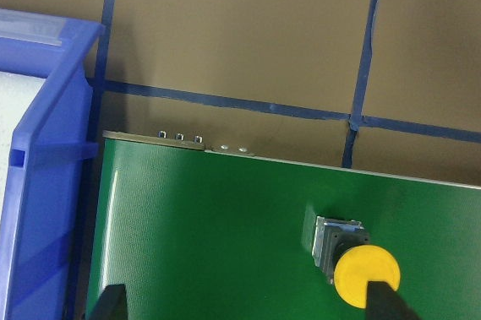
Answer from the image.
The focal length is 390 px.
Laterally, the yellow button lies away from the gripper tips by 0.079 m to the right.
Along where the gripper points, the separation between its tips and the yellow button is 0.076 m.
